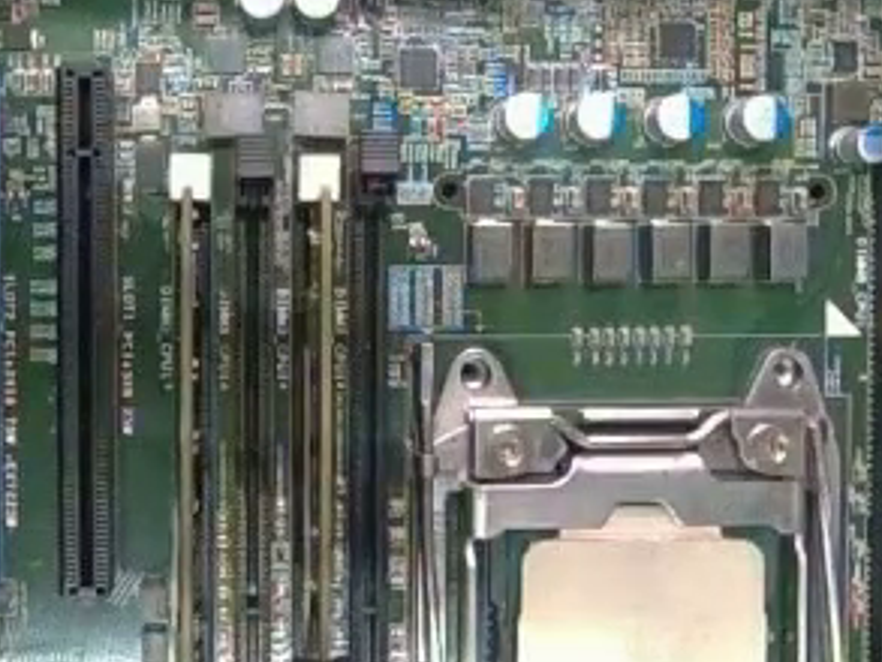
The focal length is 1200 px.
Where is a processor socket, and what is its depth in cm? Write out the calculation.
Location: (633, 630)
Endpoints: (517, 641), (767, 652)
Apparent size = √((767 − 517)² + (652 − 641)²) = 250 px
Actual size ≈ 4.4 cm
Depth = focal length × actual size ÷ apparent size = 1200 × 4.4 ÷ 250 = 21.1 cm
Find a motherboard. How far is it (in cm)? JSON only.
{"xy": [591, 28], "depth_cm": 21.0}
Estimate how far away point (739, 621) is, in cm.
20.6
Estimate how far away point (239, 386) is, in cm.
20.8
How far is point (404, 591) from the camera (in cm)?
20.9
